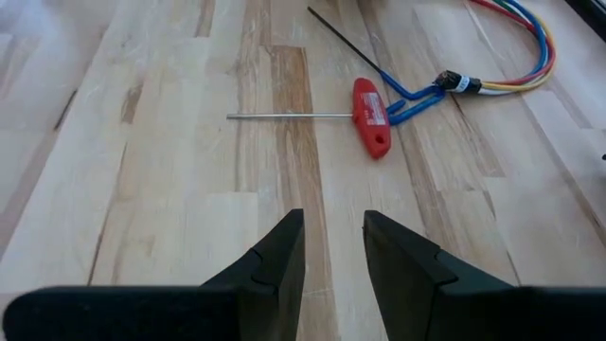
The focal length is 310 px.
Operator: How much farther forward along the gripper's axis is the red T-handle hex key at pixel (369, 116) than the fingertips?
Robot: 0.143 m
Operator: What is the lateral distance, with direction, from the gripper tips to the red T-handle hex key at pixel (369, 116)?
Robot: right by 0.037 m
